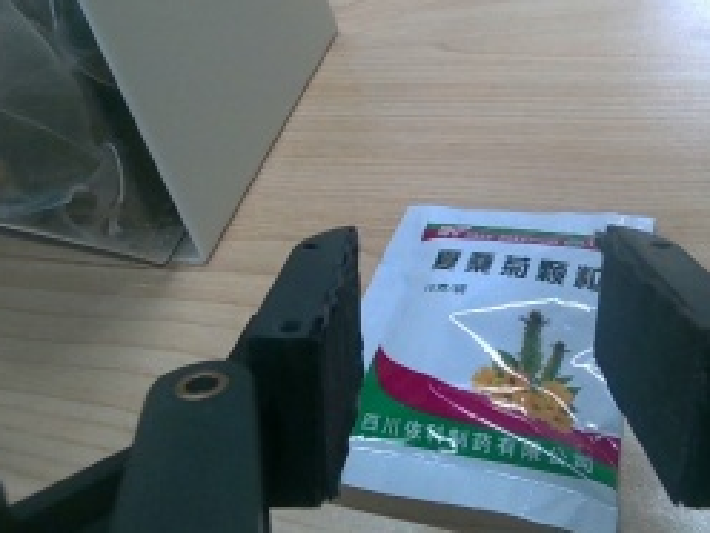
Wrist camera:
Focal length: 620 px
what depth is point (399, 531) at
Answer in metres. Answer in JSON. -> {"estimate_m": 0.134}
Where along the depth axis is point (7, 282), counting from the camera? Answer in metres. Answer in JSON. -> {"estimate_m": 0.228}
If you measured straight from point (7, 282) to point (662, 1) with a ruler, what would you get? Answer in metres. Answer in JSON. -> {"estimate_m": 0.251}
What's the camera's distance to point (264, 58)? Answer in metres. Answer in JSON. -> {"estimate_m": 0.218}
Depth check: is point (662, 1) in front of point (78, 222) from the camera's point of view? Answer in JSON. -> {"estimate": false}
Find out if point (548, 385) is farther than 0.3 metres from the camera
Answer in JSON. -> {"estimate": false}
